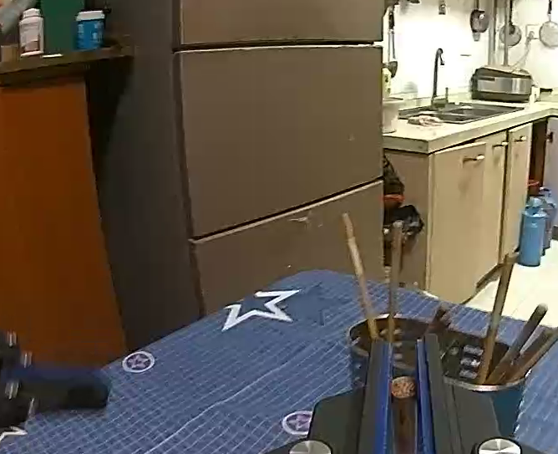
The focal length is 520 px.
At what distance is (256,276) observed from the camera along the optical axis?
1.07m

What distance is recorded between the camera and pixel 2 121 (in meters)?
0.88

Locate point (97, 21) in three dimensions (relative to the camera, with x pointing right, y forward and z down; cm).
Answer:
(-38.0, 92.7, -39.6)

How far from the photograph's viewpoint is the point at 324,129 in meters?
1.12

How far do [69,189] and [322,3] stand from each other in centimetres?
65.6

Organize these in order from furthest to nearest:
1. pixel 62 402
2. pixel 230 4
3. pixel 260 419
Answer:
pixel 230 4 > pixel 260 419 > pixel 62 402

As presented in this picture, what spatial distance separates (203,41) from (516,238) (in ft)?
6.93

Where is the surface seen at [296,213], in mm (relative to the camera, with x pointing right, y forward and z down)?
(37, 1107, -28)

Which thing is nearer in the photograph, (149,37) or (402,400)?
(402,400)

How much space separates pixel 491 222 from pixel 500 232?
15.6 cm

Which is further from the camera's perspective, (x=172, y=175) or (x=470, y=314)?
(x=172, y=175)

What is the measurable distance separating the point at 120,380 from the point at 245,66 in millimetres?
605

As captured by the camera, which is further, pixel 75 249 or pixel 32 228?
pixel 75 249

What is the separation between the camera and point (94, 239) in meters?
1.08

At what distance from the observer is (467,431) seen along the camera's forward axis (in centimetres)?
8.4

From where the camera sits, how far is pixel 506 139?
2082 mm

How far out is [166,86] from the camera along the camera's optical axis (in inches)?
36.08

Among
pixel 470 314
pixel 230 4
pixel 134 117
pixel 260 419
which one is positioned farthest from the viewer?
pixel 134 117

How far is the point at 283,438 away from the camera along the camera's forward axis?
492 millimetres

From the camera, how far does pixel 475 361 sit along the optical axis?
399 mm

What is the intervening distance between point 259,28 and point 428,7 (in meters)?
1.84

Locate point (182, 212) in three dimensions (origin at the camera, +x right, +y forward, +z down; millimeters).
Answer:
(-185, 971, -26)

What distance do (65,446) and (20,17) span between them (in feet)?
2.52
